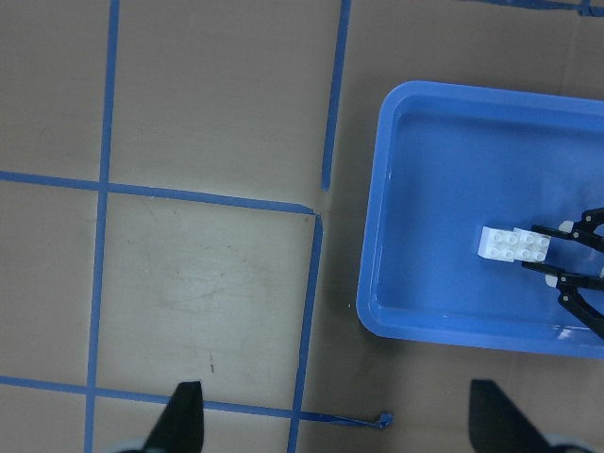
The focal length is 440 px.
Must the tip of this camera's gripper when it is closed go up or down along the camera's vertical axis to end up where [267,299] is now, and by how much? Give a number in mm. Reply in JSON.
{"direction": "down", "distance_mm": 25}

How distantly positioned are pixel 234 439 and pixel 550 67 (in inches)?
21.51

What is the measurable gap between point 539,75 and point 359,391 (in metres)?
0.400

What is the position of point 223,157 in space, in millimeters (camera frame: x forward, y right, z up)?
(478, -91, 75)

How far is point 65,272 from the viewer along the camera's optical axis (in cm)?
49.6

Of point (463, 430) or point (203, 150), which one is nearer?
point (203, 150)

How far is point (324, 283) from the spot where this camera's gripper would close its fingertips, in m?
0.332

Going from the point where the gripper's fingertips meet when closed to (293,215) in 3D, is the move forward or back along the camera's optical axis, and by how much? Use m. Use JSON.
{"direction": "forward", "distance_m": 0.323}

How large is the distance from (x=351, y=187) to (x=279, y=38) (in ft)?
0.576

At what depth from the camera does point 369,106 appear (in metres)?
0.469

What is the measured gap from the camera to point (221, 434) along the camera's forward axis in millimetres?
516

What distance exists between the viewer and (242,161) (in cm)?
47.8

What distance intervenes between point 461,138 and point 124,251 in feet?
1.291

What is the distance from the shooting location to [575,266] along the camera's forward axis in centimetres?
48.4

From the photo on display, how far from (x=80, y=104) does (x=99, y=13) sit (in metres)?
0.098

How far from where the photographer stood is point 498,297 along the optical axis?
0.490 m

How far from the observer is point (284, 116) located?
472 millimetres

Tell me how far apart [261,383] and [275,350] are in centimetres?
4.3

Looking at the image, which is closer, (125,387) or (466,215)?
(466,215)

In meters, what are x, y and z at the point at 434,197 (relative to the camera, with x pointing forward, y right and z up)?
(0.478, 0.141, 0.031)

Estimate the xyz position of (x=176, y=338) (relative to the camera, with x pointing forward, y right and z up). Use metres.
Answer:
(0.503, -0.150, -0.130)

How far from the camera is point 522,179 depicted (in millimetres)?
474

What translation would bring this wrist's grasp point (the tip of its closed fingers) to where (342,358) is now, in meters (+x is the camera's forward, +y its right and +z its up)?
(0.342, 0.030, -0.094)

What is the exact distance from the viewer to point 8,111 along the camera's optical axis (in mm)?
476
